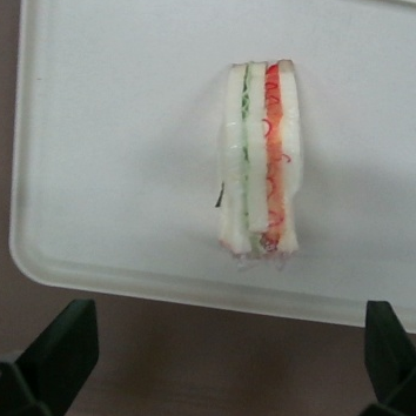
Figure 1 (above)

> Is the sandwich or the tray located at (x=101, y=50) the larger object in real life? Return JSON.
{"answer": "tray"}
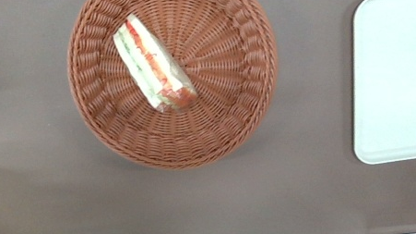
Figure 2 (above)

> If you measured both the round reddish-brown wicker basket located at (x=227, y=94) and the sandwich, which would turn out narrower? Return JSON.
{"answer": "sandwich"}
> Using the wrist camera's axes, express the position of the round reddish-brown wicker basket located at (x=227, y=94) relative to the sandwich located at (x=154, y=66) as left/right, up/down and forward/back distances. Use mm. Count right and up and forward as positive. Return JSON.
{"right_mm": 104, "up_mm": -23, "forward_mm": 100}
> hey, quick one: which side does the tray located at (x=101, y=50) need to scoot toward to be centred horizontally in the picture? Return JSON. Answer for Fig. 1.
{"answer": "right"}
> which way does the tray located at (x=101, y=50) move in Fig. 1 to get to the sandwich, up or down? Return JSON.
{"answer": "down"}
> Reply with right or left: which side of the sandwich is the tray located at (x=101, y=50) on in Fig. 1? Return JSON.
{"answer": "left"}
